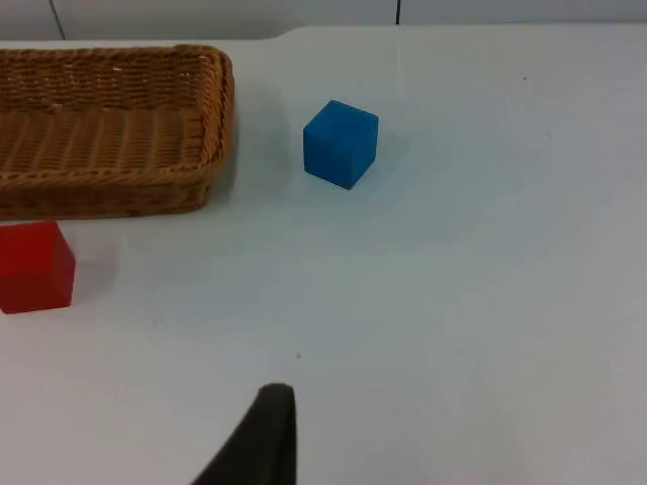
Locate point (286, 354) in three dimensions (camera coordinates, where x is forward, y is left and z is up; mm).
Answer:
(446, 26, -68)

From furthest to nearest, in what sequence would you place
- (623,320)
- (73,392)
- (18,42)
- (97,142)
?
(18,42) > (97,142) > (623,320) > (73,392)

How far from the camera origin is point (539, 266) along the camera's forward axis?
0.496 meters

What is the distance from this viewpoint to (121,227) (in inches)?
20.76

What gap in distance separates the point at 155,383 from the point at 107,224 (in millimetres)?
166

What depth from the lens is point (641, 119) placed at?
613mm

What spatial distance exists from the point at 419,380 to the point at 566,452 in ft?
0.336

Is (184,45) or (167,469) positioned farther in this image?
(184,45)

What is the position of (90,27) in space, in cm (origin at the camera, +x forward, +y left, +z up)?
(72.7, 27.1, 27.2)

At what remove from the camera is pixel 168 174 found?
1.547 ft

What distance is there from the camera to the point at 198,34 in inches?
29.12

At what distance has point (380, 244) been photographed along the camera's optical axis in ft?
1.684

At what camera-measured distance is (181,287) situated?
0.486 metres

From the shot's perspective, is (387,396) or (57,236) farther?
(57,236)

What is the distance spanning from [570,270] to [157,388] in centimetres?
32.8

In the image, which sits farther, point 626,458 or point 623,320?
point 623,320

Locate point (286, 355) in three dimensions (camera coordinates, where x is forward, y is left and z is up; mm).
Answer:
(445, 26, -69)

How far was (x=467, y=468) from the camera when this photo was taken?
0.392 metres

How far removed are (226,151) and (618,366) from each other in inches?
13.14

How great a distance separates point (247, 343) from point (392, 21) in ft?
1.539

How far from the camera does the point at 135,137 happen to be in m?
0.584

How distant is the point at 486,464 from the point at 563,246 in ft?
0.674

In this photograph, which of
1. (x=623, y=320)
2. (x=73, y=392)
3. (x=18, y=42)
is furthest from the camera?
(x=18, y=42)
